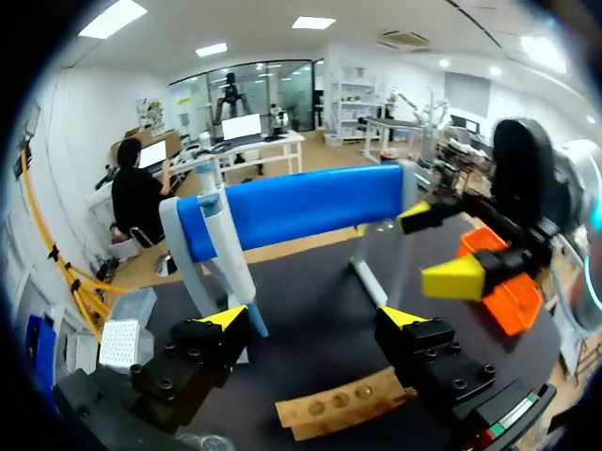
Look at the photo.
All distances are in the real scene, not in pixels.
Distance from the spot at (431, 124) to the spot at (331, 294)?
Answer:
About 2.848 meters
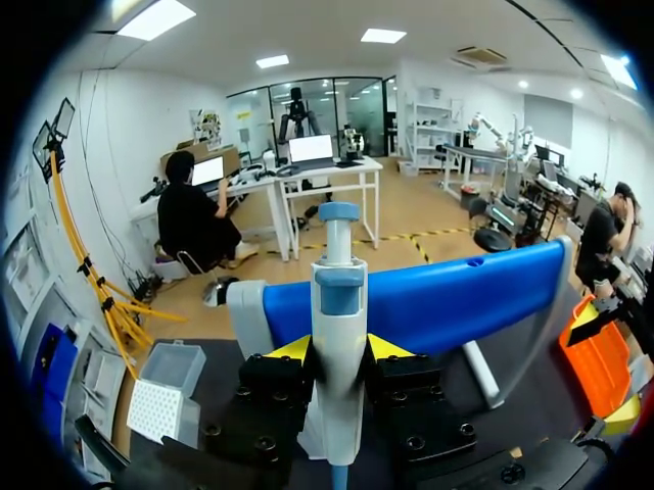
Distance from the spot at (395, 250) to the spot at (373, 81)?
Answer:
About 4.944 meters
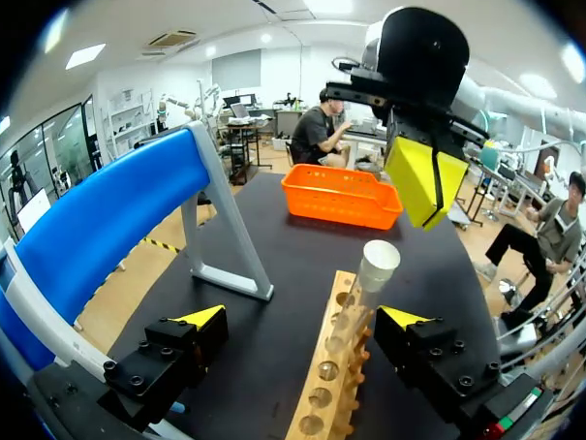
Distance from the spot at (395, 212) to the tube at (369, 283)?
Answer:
About 0.376 meters
